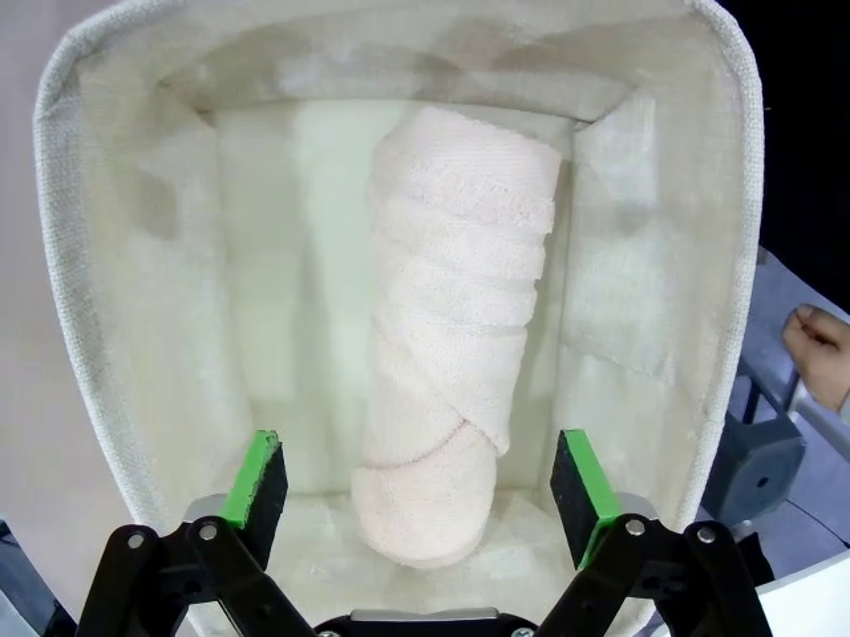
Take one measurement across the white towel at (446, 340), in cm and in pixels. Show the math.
Physical span ≈ 6.5 cm
Endpoints: (372, 328), (520, 353)
Apparent span = √((520 − 372)² + (353 − 328)²) = 150 px
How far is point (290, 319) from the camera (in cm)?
24.7
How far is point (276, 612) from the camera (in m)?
0.069
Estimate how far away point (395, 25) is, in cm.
14.8
